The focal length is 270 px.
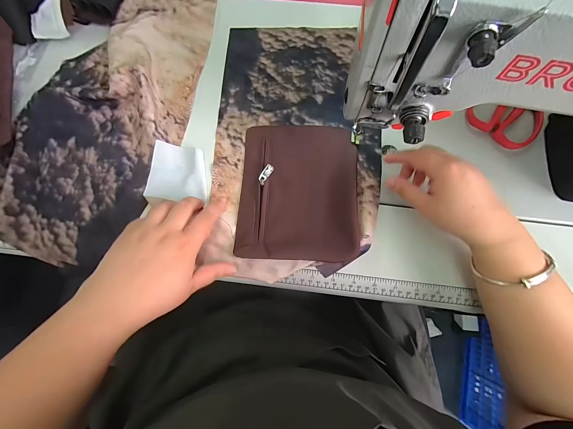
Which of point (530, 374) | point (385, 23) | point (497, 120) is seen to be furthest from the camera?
point (497, 120)

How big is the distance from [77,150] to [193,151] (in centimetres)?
16.3

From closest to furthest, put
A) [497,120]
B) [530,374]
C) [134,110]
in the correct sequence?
[530,374] → [497,120] → [134,110]

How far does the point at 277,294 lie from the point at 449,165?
0.305m

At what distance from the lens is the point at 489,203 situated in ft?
0.826

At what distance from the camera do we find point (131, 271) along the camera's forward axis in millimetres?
247

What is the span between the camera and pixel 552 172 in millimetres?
336

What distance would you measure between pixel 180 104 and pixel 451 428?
47.8 cm

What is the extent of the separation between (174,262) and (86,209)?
0.178m

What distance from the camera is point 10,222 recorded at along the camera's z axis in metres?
0.351

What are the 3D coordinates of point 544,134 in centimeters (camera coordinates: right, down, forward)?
(35.4, -10.9, 34.9)

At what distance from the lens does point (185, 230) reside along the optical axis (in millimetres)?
280

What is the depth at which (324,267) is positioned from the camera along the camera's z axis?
0.328 m

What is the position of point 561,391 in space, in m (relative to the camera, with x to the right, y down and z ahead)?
(0.256, 0.164, 0.242)

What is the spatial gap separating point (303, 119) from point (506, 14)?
251 millimetres

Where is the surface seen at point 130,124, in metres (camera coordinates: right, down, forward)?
(-0.218, -0.126, 0.383)

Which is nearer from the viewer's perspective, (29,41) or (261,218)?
(261,218)

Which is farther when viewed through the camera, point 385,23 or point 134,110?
point 134,110

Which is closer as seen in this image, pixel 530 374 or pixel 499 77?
pixel 499 77

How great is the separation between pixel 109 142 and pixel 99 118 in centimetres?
5.0

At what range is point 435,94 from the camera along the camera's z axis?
21.3 cm

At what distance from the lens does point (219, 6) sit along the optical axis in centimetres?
44.3

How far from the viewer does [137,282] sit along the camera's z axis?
24.6 centimetres
